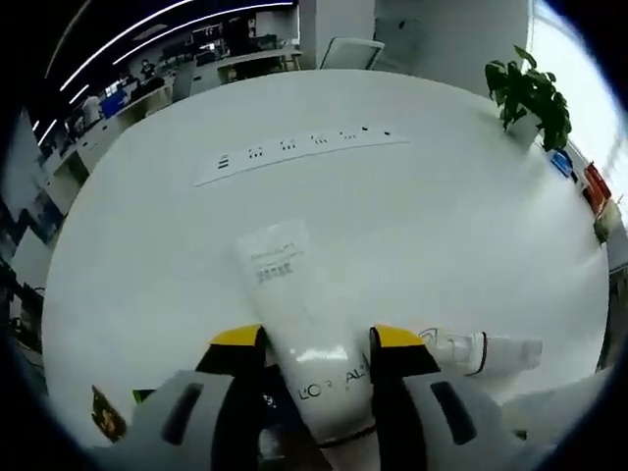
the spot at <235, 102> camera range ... 39 centimeters.
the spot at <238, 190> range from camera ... 20 centimeters.
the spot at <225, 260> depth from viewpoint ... 16 centimeters.
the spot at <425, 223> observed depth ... 18 centimeters.
